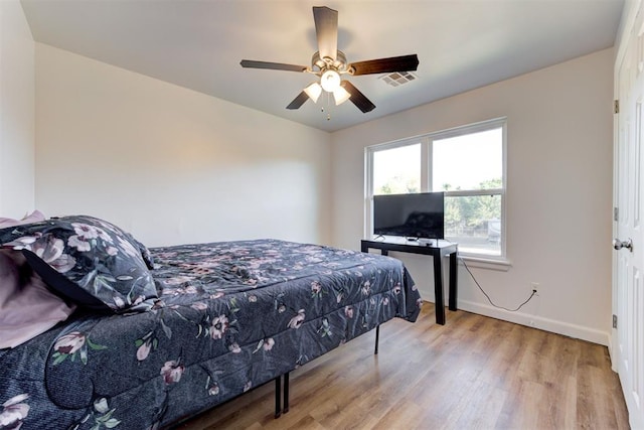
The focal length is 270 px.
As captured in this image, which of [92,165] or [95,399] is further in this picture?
[92,165]

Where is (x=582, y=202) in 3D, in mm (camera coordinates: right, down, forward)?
(2283, -106, 2398)

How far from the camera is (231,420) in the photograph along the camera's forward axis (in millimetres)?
1463

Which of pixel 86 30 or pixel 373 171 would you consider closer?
pixel 86 30

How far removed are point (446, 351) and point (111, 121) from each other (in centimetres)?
360

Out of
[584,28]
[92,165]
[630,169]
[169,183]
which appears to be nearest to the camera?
[630,169]

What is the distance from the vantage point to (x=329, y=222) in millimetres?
4668

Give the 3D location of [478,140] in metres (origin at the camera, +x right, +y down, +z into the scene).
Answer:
(1.78, -0.85, 3.11)

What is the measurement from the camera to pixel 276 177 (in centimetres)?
392

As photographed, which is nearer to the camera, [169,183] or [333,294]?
[333,294]

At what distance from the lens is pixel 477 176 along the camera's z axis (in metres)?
3.09

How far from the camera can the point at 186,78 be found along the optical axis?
2.80 m

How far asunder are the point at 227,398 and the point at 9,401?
0.65m

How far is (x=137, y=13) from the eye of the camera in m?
1.91

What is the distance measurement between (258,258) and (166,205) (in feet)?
4.94

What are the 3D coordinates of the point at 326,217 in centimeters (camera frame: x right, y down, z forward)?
(8, 3, 462)

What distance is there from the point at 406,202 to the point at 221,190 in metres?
2.26

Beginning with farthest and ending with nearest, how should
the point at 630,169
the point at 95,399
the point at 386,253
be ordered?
the point at 386,253 > the point at 630,169 > the point at 95,399

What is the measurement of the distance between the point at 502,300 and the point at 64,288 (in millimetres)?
3396

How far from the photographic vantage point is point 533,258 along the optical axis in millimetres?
2662

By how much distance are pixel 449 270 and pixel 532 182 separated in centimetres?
123

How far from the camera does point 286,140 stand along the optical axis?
13.2 ft

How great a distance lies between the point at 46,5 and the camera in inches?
72.7
